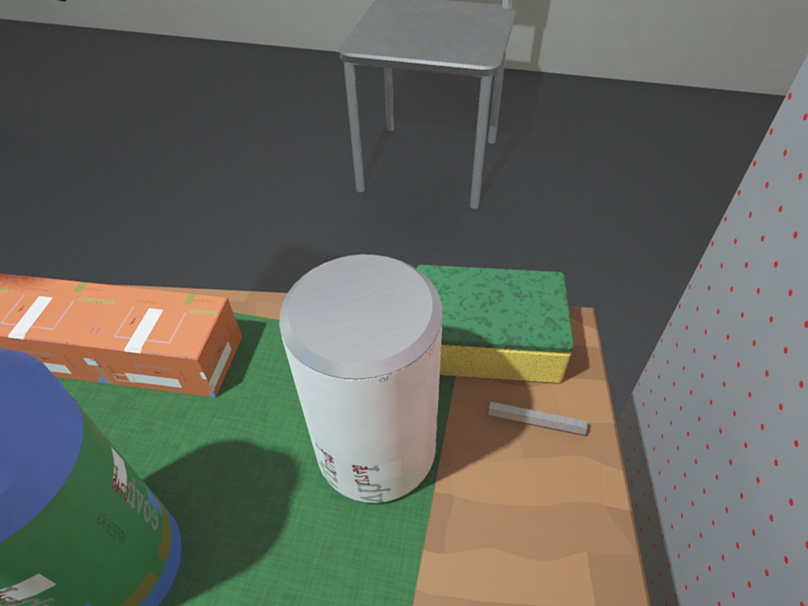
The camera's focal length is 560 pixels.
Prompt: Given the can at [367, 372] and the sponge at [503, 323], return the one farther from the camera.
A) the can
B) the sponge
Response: B

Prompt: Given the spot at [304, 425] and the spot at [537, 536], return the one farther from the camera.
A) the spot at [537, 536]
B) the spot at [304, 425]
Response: B

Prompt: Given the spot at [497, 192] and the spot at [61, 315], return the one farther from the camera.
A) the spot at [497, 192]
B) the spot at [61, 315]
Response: A

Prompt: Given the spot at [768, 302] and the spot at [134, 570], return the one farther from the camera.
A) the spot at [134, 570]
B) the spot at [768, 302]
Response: B

